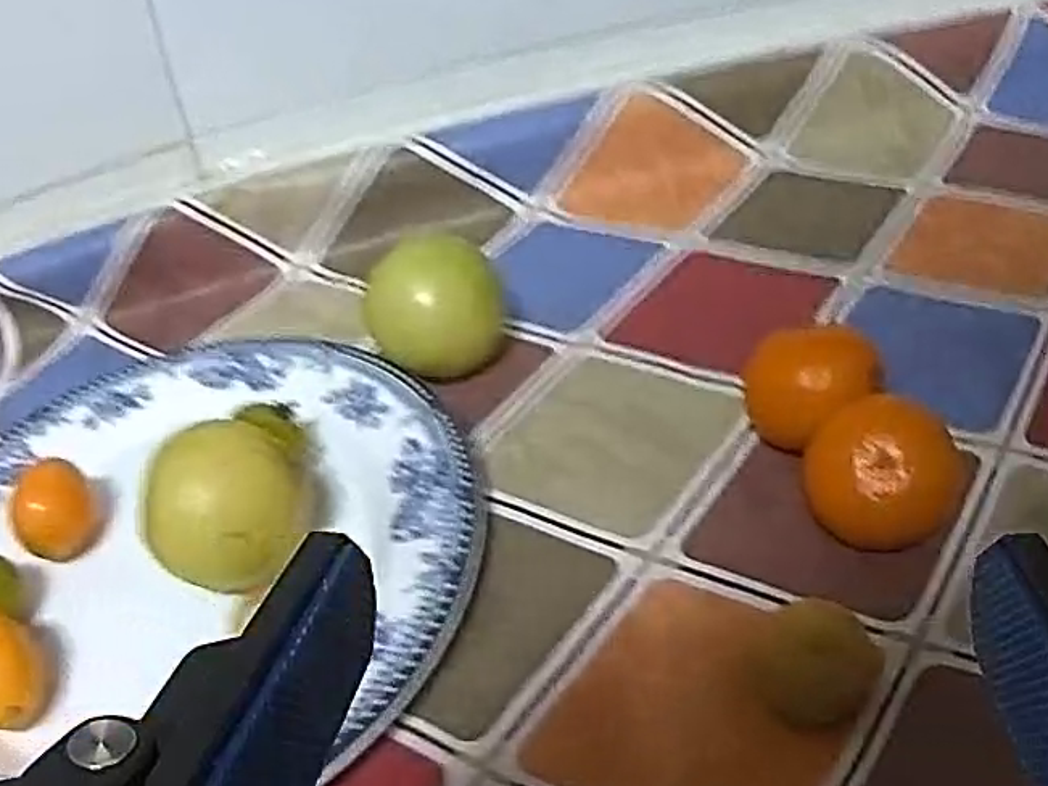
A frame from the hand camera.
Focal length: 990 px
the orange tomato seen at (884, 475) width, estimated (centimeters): 4.1
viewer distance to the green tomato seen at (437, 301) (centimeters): 32.4
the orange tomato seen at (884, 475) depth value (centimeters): 24.1
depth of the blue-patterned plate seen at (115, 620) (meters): 0.251
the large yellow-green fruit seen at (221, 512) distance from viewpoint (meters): 0.241
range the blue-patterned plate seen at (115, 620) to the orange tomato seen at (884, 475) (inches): 8.9
